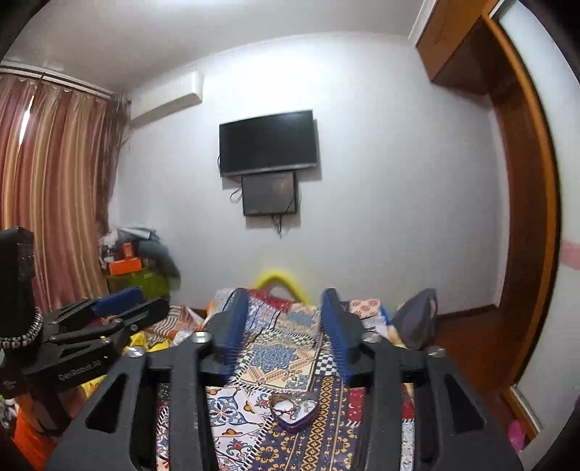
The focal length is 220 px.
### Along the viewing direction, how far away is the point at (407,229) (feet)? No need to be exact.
5 ft

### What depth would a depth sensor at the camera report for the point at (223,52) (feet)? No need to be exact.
5 ft

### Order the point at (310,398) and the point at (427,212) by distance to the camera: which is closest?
The point at (310,398)

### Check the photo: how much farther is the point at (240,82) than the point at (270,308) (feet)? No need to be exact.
2 ft

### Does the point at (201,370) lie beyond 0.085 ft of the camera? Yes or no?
Yes

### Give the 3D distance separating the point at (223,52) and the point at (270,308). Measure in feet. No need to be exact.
7 ft

